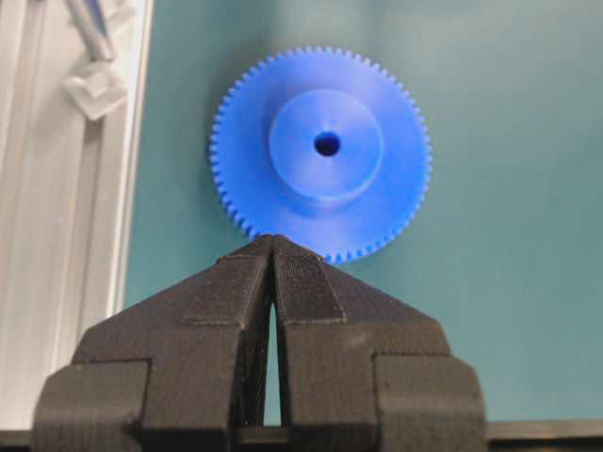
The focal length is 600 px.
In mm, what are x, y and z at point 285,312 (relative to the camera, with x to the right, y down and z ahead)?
(-1, 15, 102)

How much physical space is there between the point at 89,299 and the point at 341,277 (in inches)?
6.24

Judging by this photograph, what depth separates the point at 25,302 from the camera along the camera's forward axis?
0.793 feet

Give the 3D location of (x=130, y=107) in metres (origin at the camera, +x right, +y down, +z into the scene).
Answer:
(-0.071, -0.051, 0.265)

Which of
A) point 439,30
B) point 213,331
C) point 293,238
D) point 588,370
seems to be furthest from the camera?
point 439,30

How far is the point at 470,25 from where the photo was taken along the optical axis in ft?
1.027

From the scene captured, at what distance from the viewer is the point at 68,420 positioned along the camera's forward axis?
8.0 centimetres

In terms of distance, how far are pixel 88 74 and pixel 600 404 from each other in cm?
27.8

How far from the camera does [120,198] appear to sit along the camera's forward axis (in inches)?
10.10

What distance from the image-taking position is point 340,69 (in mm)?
278

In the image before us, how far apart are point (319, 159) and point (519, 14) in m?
0.150

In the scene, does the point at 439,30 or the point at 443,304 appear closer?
the point at 443,304

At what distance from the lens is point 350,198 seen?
0.847ft

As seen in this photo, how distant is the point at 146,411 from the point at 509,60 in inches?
11.16

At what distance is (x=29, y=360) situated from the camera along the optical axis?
0.238 meters

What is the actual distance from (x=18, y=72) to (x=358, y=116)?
0.150 meters

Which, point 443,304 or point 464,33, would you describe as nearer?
point 443,304

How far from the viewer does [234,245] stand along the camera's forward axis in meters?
0.273

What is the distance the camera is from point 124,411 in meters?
0.089

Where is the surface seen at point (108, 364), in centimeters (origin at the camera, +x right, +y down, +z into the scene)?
(-2.7, 2.1, 9.0)

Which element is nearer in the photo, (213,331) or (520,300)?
(213,331)

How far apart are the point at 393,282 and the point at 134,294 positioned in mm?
117

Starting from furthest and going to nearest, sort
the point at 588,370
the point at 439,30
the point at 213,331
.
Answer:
the point at 439,30
the point at 588,370
the point at 213,331
